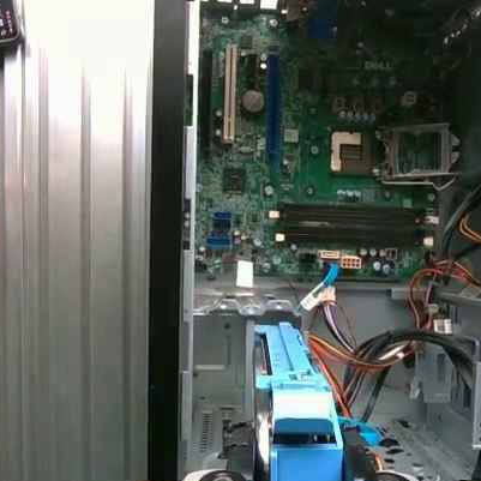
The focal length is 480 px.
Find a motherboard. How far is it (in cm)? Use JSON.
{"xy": [328, 143], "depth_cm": 44.9}
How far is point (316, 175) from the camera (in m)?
0.450
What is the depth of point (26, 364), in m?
0.455
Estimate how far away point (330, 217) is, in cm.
44.7
